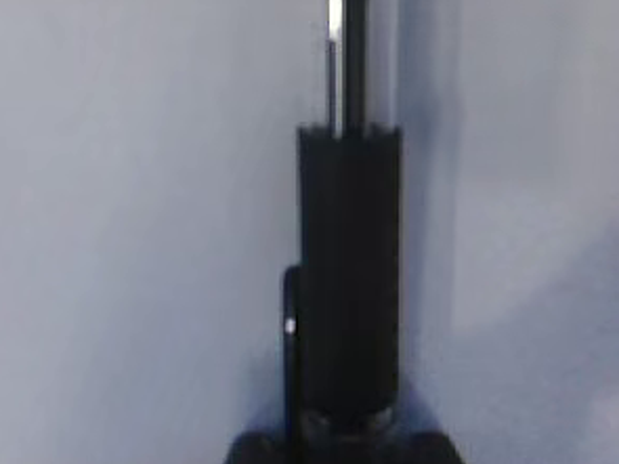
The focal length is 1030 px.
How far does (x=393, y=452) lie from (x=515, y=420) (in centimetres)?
1.5

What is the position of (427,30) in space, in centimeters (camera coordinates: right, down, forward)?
(1.1, -2.0, 10.0)

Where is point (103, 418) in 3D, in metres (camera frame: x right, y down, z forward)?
(-0.023, 0.021, 0.115)

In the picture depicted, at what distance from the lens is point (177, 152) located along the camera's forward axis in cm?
10.5

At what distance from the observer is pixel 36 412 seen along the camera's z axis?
11.5cm

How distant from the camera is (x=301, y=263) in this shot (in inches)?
4.03

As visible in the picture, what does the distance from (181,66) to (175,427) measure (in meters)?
0.040

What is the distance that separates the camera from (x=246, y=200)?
0.349 feet

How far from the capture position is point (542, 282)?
108mm

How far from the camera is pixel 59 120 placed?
0.343 ft

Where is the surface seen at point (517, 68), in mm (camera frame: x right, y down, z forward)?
(20, -16, 101)

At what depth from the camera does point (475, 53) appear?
0.330ft

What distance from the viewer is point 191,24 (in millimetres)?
101

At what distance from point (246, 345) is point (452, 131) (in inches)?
1.26

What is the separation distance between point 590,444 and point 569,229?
0.084ft

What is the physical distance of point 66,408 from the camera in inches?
4.53

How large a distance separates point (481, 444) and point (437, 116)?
38 millimetres

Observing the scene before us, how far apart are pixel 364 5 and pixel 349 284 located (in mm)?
27
